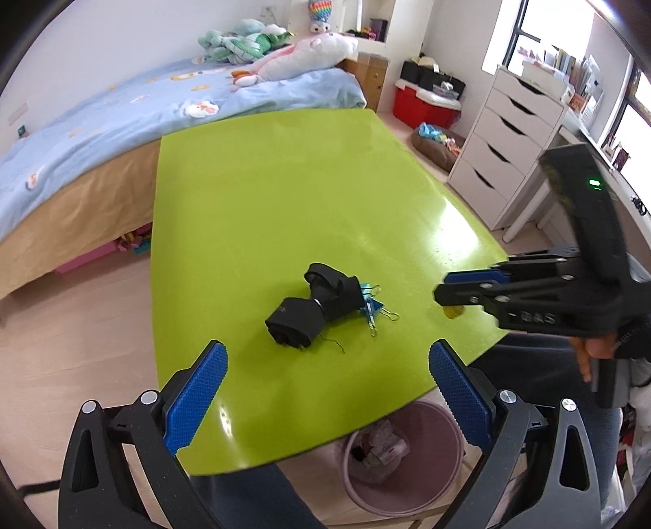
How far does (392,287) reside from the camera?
24.9 cm

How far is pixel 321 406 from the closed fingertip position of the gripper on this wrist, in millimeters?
83

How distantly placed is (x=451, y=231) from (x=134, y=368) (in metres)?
0.77

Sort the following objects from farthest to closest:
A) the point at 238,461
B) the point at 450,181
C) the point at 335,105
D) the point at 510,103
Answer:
the point at 450,181 → the point at 510,103 → the point at 335,105 → the point at 238,461

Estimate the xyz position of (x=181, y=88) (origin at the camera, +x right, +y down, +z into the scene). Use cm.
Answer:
(-51.0, -64.9, 57.2)

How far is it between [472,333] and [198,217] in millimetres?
339

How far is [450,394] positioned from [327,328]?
0.14 meters

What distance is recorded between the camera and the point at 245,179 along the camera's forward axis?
0.32 m

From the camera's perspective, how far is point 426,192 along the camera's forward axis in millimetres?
360

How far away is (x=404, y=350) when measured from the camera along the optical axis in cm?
21.3

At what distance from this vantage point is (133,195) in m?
0.46

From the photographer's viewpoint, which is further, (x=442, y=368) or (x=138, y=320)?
(x=138, y=320)

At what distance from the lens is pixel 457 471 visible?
277 mm

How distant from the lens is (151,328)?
552 mm

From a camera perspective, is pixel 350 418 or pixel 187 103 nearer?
pixel 350 418

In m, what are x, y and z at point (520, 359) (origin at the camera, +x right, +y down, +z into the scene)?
(0.293, 0.129, 0.285)

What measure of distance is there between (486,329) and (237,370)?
0.26 metres

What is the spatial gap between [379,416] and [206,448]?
0.14 metres

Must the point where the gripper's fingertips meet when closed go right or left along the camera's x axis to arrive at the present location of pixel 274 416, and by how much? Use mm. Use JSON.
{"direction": "left", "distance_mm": 41}

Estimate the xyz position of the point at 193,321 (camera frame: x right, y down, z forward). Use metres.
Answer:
(-0.122, 0.042, 0.201)

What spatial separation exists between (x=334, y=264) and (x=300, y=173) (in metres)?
0.16

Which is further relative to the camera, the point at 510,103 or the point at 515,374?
the point at 510,103

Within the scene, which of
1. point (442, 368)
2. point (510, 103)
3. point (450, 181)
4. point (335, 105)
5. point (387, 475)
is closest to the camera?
point (442, 368)

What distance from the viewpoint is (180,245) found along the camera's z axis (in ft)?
0.80

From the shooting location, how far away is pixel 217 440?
15.0cm

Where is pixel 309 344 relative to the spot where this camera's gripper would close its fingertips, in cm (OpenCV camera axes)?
(-1.4, 1.7, 5.3)

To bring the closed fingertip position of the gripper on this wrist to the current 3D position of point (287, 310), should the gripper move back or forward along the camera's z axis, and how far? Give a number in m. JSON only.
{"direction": "forward", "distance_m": 0.055}
